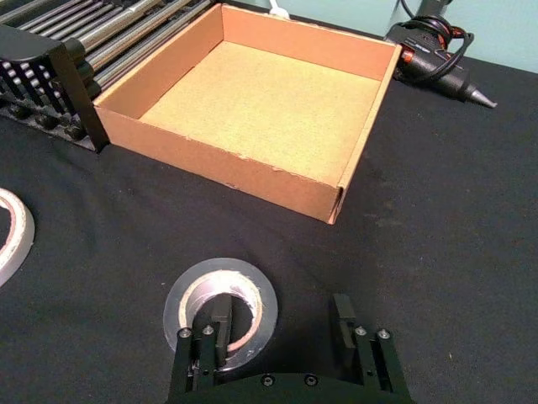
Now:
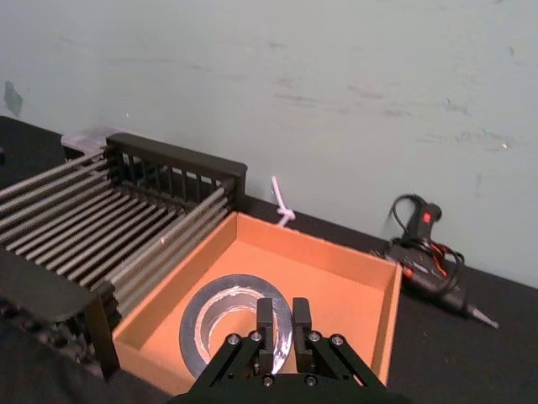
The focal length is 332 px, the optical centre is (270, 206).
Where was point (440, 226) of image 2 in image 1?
[451, 10]
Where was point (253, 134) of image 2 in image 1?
out of view
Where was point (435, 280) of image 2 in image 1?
[437, 60]
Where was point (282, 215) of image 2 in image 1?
[275, 14]
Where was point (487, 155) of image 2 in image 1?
out of view
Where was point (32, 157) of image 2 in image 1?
out of view
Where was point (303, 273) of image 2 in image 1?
[295, 67]
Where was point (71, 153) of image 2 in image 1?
out of view
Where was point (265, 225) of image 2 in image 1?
[251, 14]
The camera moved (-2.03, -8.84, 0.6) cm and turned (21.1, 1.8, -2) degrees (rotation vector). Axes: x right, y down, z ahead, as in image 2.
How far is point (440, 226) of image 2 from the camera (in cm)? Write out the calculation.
Same point in image 1: (451, 10)
Lens distortion: small
Corrected for the turn = (451, 10) rotated by (-21.1, -1.8, 2) degrees = (420, 157)
Parallax in y = 157 - 226 = -69 px
Pixels from centre = 157 - 206 = -49 px
Depth = (focal length * move down - pixels from centre * move ahead) / parallax = (332 * (-8.84) - (-49) * 0.6) / (-69) = (-2934.88 - (-29.4)) / (-69) = -2905.48 / (-69) = 42.1 cm
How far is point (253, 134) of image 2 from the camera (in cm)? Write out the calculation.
Same point in image 1: out of view, so can't triangulate
Depth ≈ 47.9 cm
